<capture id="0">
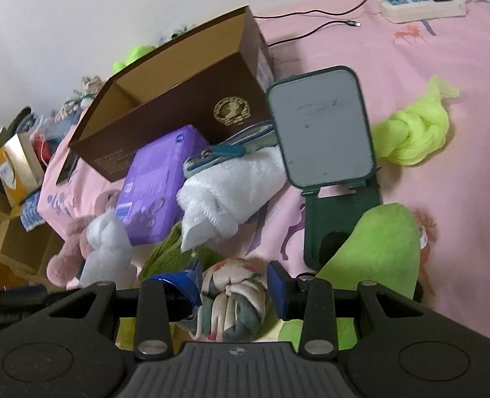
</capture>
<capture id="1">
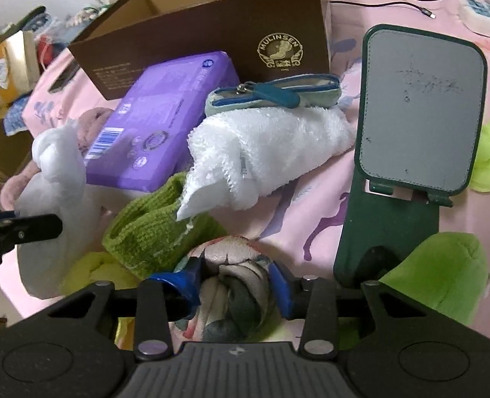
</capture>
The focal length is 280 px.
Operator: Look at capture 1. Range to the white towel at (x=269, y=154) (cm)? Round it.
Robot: 17 centimetres
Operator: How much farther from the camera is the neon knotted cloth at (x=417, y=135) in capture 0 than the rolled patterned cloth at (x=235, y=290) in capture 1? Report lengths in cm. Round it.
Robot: 7 centimetres
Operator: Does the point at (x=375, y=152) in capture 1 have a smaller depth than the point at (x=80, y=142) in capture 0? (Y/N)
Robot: Y
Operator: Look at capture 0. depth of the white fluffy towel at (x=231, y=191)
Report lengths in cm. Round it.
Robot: 24 centimetres
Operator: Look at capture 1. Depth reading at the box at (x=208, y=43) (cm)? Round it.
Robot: 24 centimetres
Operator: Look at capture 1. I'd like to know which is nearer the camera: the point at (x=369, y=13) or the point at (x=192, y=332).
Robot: the point at (x=192, y=332)
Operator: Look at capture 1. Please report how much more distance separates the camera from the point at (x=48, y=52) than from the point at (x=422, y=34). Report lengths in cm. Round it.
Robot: 51 centimetres
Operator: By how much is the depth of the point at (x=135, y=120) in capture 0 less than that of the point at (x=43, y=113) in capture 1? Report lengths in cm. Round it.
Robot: 15 centimetres
